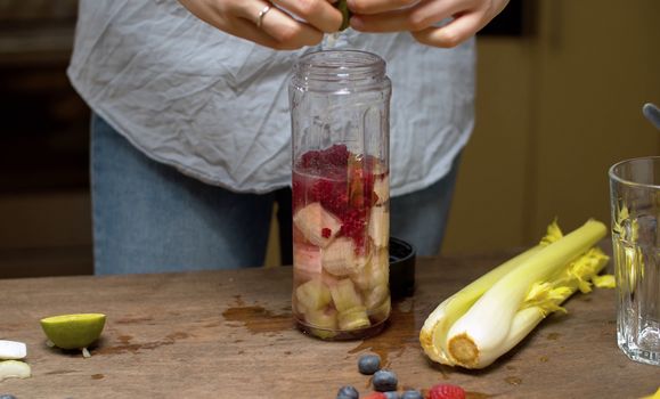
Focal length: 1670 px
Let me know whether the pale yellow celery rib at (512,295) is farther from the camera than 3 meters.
nope

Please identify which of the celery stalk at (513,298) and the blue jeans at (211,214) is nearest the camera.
celery stalk

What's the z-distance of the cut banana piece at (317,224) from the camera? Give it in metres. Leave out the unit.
1.31

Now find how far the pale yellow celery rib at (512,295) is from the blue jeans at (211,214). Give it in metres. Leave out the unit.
0.36

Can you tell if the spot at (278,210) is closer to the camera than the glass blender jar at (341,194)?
nope

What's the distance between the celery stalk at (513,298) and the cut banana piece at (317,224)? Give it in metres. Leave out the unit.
0.17

